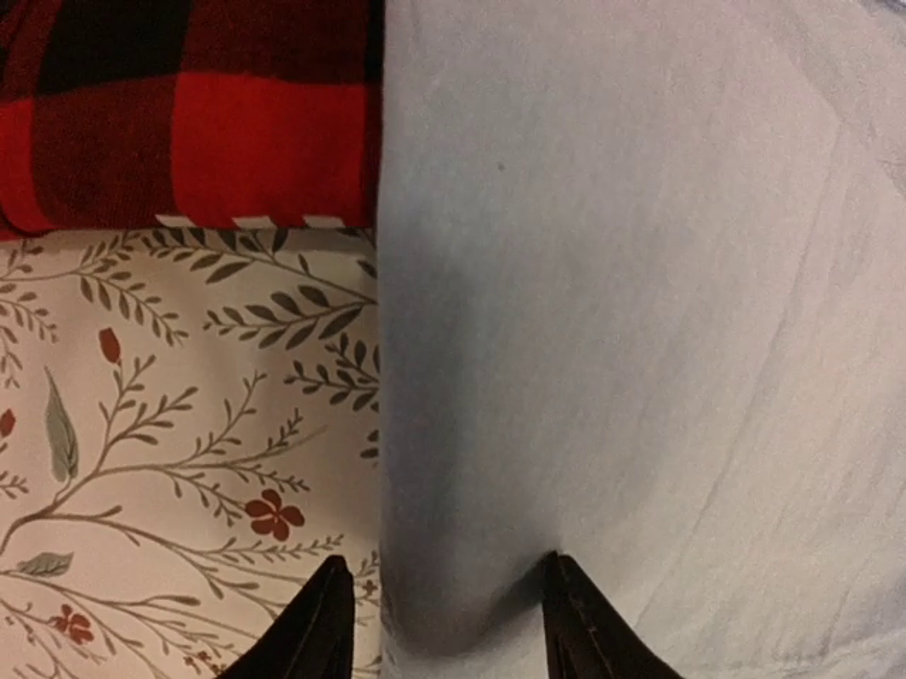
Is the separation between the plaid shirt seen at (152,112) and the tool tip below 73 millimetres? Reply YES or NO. NO
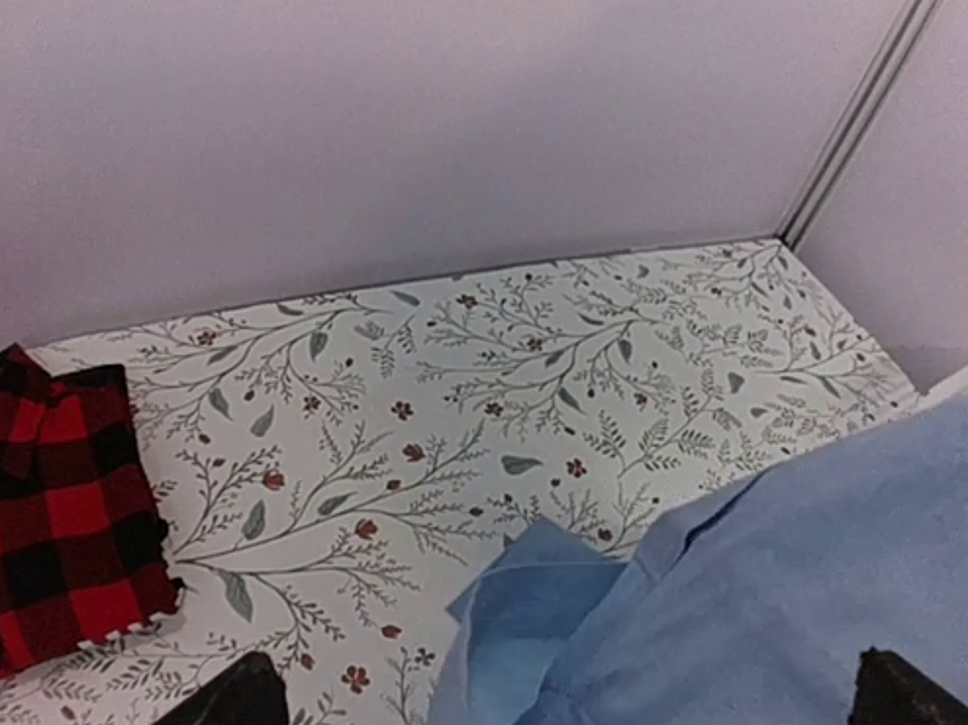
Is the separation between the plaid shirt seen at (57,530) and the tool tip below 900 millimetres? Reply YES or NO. YES
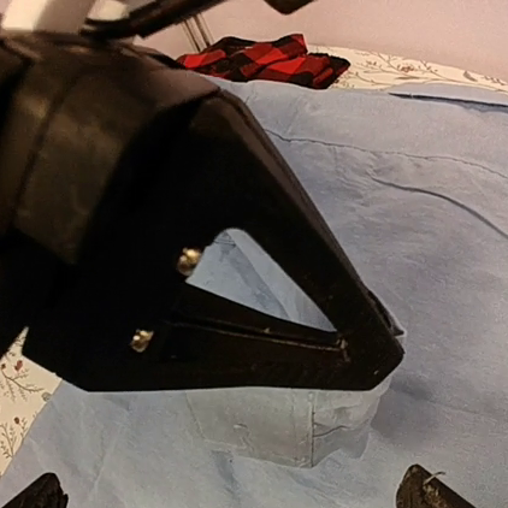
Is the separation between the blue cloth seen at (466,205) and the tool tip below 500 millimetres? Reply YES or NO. YES
